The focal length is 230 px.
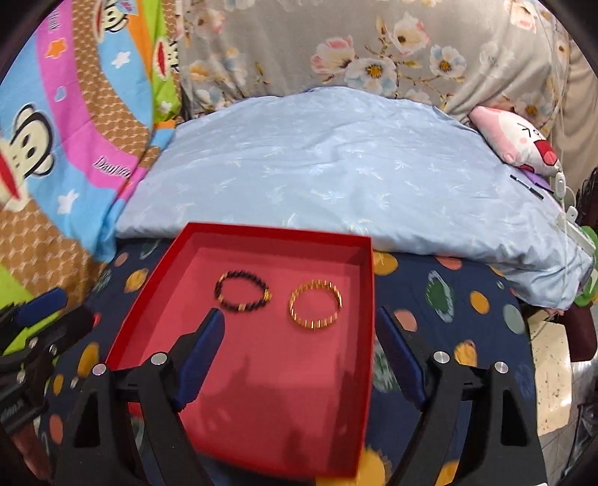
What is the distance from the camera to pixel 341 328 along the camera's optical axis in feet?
0.750

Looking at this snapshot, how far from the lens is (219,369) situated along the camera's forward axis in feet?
0.657

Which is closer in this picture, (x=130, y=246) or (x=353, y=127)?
(x=130, y=246)

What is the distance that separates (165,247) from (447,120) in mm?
1067

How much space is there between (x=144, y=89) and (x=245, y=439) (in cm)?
82.2

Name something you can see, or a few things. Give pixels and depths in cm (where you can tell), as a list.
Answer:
- dark beaded bracelet (243, 295)
- gold bangle (316, 305)
- red tray (269, 419): 16.7 cm

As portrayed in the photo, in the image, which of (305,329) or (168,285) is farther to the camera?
(168,285)

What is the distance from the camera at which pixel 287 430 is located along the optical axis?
160 millimetres

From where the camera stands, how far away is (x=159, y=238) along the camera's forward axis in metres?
0.347

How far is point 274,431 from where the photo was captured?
159mm

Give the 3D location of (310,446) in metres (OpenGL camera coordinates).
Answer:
(0.009, -0.168, -0.148)

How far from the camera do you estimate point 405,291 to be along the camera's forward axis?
25.6 cm

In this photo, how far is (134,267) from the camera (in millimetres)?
303

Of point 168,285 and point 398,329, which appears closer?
point 398,329

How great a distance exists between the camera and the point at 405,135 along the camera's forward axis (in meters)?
0.568

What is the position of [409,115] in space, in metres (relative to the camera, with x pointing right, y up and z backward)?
(0.406, 0.508, -0.687)

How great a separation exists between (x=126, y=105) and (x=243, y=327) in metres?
0.660

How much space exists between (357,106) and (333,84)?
0.593 ft
